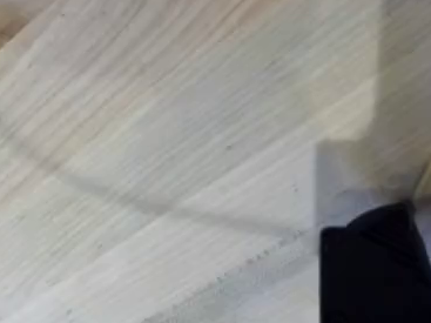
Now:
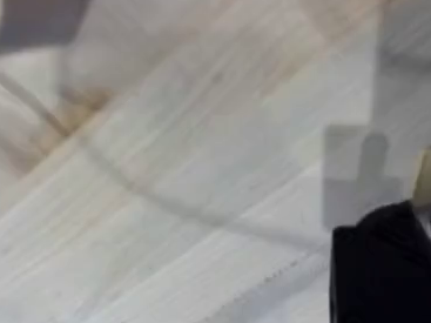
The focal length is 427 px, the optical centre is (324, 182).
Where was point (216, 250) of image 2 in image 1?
[184, 227]
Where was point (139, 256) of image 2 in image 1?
[84, 233]
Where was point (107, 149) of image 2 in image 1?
[28, 92]
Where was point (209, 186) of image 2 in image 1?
[172, 145]
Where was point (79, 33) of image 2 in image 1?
out of view
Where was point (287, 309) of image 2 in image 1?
[272, 296]
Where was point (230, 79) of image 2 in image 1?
out of view
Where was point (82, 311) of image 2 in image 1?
[17, 298]
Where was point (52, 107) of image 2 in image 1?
out of view
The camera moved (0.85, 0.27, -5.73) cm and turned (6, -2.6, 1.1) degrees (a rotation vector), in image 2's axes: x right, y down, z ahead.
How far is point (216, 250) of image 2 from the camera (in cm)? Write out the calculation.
In image 1: (184, 227)
Lens distortion: small
With the camera's turn undone = (184, 227) rotated by (-6, 2.6, -1.1) degrees = (204, 274)
Shift in y = 274 − 250 = 24 px
Pixels from centre = 274 − 182 = 92 px
Depth = (focal length × move down − pixels from centre × move ahead) ÷ shift = (427 × 0.27 − 92 × (-5.73)) ÷ 24 = (115.29 − (-527.16)) ÷ 24 = 642.45 ÷ 24 = 26.8 cm
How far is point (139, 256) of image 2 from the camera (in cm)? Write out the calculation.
In image 1: (84, 233)
Lens distortion: small
With the camera's turn undone = (84, 233) rotated by (-6, 2.6, -1.1) degrees = (106, 282)
Shift in x = 106 − 139 = -33 px
Pixels from centre = 106 − 324 = -218 px
Depth = (focal length × move right − pixels from centre × move ahead) ÷ shift = (427 × 0.85 − (-218) × (-5.73)) ÷ (-33) = (362.95 − 1249.14) ÷ (-33) = -886.19 ÷ (-33) = 26.9 cm
